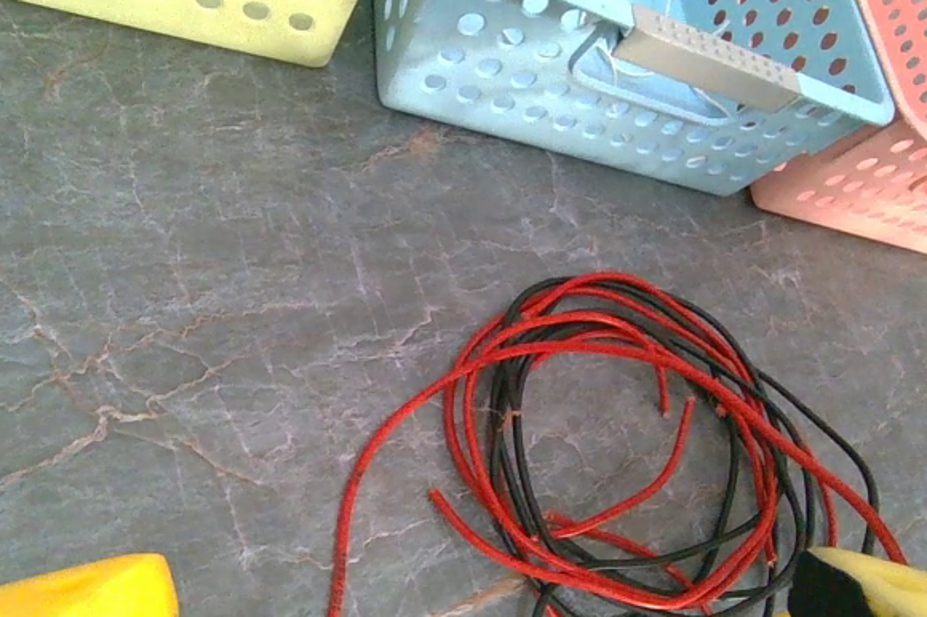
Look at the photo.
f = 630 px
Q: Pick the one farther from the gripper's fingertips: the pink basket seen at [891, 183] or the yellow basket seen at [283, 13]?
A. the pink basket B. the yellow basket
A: A
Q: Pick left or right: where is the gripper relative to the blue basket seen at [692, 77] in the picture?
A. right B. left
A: B
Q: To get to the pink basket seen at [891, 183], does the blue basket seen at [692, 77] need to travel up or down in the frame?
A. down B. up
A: A
